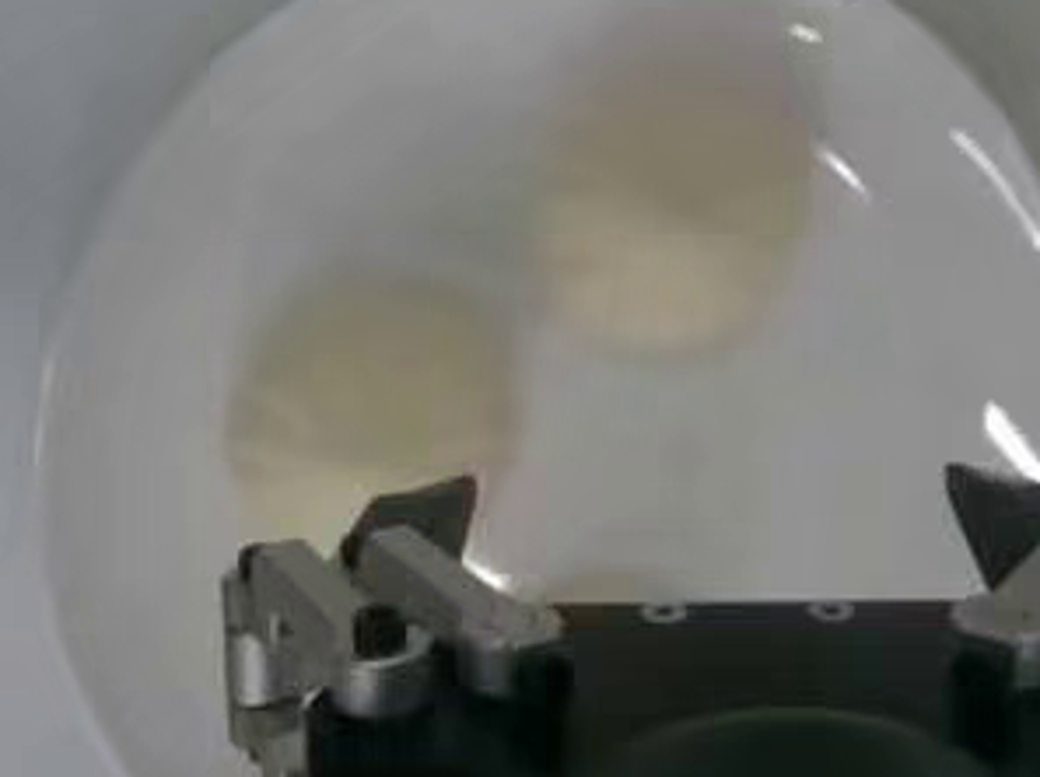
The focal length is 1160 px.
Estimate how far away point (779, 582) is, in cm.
37.4
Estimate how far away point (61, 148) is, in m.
0.313
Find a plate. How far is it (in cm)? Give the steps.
Position in the image: (709, 435)
Endpoints: (40, 507), (1014, 144)
Apparent size = √((1014 − 40)² + (507 − 144)²) = 1039 px
True size ≈ 30.2 cm
Depth = focal length × true size ÷ apparent size = 1160 × 30.2 ÷ 1039 = 33.7 cm
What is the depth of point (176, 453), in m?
0.319
